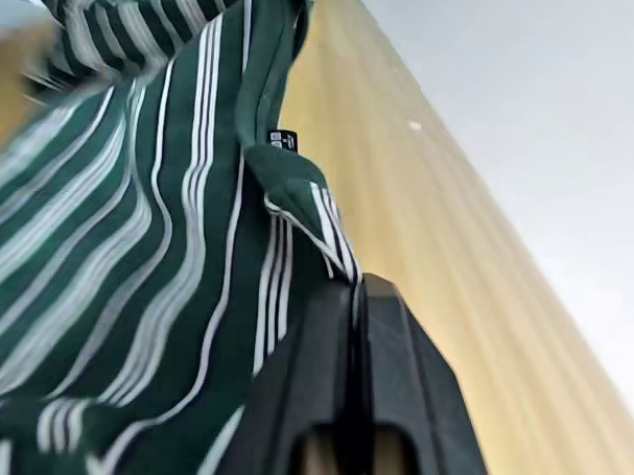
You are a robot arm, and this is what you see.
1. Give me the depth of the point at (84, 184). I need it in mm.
227
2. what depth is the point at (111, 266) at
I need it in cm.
19.8
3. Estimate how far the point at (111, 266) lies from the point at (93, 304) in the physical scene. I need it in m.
0.025
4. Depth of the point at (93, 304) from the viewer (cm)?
18.3
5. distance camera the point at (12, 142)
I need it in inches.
9.0
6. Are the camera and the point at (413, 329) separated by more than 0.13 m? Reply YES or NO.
NO.
